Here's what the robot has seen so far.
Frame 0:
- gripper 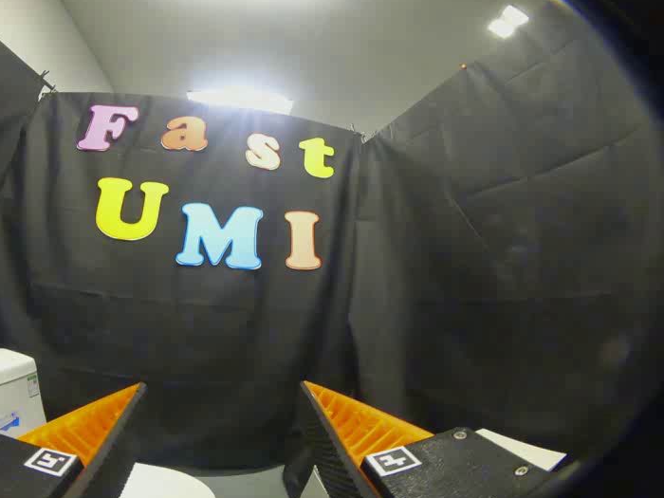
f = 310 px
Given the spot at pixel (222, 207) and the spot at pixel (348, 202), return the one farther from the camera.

The spot at pixel (348, 202) is further.

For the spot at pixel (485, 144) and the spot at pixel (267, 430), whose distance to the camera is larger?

The spot at pixel (267, 430) is more distant.

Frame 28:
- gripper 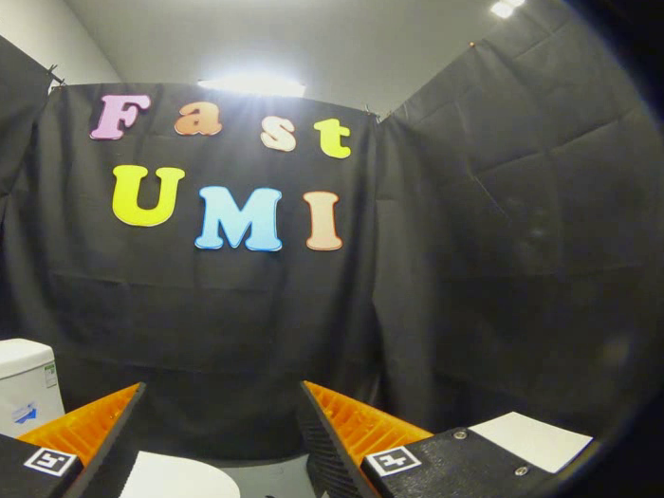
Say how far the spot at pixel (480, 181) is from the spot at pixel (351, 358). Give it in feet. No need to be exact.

Best guess: 3ft.

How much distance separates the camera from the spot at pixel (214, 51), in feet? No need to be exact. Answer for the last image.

It's about 8ft away.

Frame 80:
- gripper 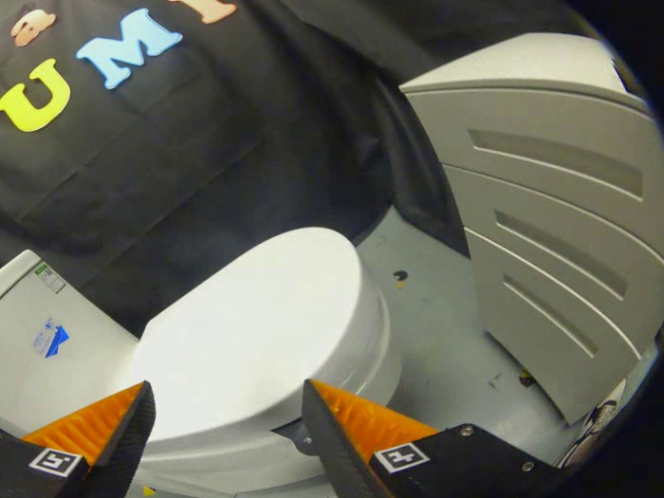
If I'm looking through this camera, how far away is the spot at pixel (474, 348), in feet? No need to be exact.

Around 2ft.

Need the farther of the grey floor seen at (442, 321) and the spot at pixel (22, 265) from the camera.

Farther: the grey floor seen at (442, 321)

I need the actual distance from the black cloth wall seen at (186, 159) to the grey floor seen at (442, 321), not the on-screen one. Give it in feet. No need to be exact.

Just about 3ft.

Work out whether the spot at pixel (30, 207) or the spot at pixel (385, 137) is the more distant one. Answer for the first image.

Farther: the spot at pixel (385, 137)

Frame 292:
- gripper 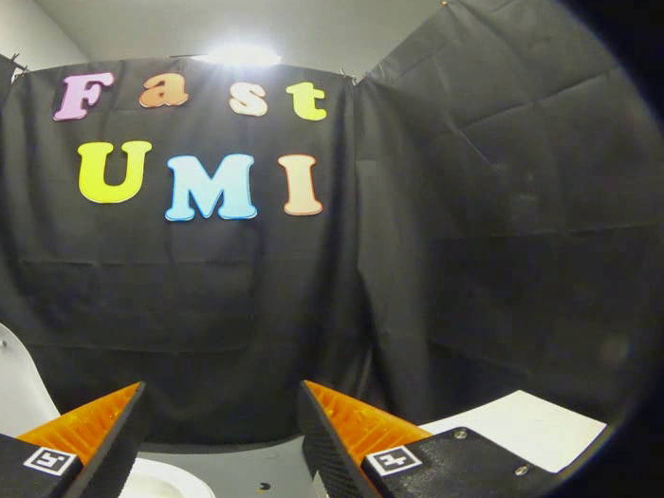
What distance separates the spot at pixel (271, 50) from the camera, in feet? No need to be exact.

The spot at pixel (271, 50) sits about 9ft away.

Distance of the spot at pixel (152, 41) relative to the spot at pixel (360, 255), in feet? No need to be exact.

I'd say 11ft.

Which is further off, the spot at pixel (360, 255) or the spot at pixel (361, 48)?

Probably the spot at pixel (361, 48).

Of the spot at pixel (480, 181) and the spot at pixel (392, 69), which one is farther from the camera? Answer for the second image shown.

The spot at pixel (392, 69) sits farther back.

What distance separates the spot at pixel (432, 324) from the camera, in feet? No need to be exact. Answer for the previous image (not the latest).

The camera is 2ft from the spot at pixel (432, 324).

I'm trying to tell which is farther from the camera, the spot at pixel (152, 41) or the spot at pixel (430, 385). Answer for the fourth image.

The spot at pixel (152, 41) sits farther back.

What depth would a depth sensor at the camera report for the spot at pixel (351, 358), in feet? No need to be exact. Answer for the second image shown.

It's 4ft away.

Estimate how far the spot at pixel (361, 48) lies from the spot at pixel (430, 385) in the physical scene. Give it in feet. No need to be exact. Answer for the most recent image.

Estimated: 11ft.

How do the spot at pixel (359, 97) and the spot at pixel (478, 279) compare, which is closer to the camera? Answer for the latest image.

The spot at pixel (478, 279) is the nearer one.

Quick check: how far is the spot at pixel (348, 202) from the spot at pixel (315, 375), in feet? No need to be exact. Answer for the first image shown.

I'd say 3ft.

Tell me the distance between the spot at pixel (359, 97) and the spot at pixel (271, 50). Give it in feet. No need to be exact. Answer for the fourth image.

Best guess: 7ft.

